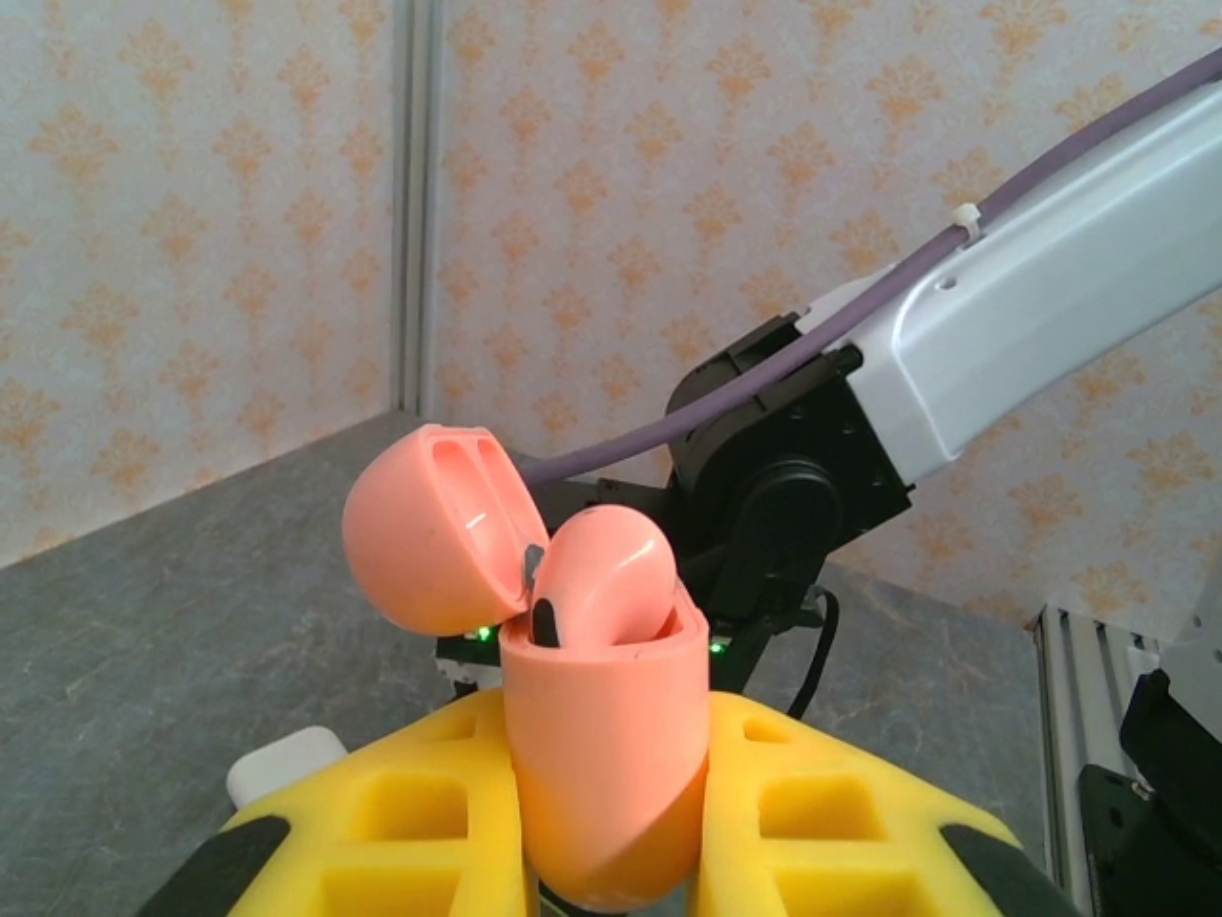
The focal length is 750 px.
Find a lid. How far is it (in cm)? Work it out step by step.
Pixel: (430, 526)
Edges: (397, 444), (487, 625)
Span in the image = √((487 − 397)² + (625 − 444)²) = 202 px
Physical span ≈ 1.9 cm
Distance from the camera = focal length × physical span / span in the image = 750 × 1.9 / 202 = 7.1 cm
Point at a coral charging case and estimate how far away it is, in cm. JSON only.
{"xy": [596, 709], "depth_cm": 6.7}
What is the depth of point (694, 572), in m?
0.249
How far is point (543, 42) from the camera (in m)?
0.723
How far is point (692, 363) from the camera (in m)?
0.765
